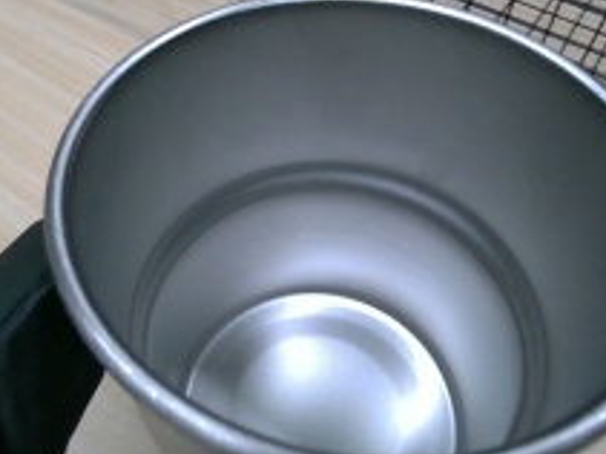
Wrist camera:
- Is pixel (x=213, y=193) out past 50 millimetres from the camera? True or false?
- true
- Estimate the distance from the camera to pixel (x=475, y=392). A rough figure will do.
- Close to 109 millimetres.
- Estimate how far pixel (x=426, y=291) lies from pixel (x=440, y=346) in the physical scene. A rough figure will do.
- I'd say 11 millimetres.
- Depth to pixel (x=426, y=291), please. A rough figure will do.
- About 120 millimetres.
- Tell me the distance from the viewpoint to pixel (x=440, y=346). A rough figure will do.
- 120 millimetres or so.
